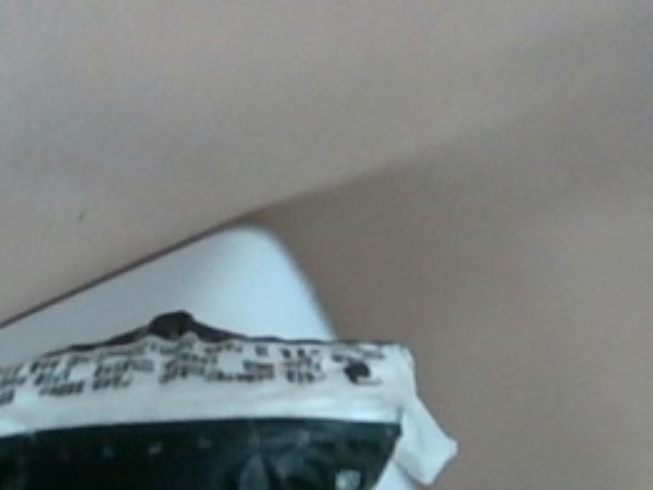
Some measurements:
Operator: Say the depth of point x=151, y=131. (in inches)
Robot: About 12 inches
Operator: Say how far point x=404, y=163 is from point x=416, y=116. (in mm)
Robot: About 16 millimeters
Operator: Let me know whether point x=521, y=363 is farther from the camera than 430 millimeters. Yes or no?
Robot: No
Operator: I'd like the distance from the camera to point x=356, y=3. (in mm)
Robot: About 292 millimeters
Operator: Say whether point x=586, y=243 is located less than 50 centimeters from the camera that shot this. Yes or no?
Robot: Yes
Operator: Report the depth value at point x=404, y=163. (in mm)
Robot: About 307 millimeters
